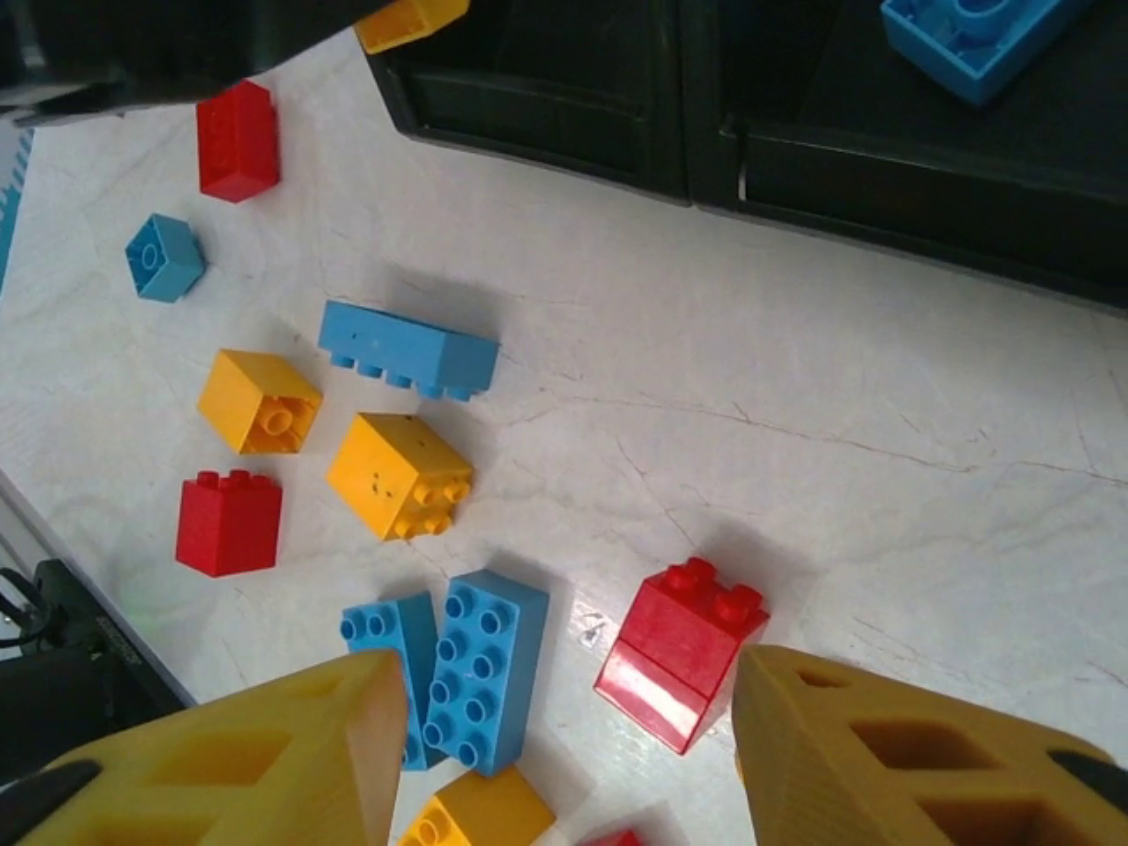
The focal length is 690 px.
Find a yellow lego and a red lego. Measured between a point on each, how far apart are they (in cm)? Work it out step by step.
Yellow lego: pixel (259, 404), depth ≈ 29.0 cm
Red lego: pixel (230, 515), depth ≈ 30.6 cm
Gap across the image ≈ 5.3 cm
Depth gap = 30.6 - 29.0 = 1.6 cm
Total distance = √(gap across the image² + depth gap²) = √(5.3² + 1.6²) = 5.5 cm
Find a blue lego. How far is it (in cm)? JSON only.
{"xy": [436, 360], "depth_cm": 23.8}
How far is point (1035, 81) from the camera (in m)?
0.174
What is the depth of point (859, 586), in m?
0.196
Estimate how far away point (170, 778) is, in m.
0.063
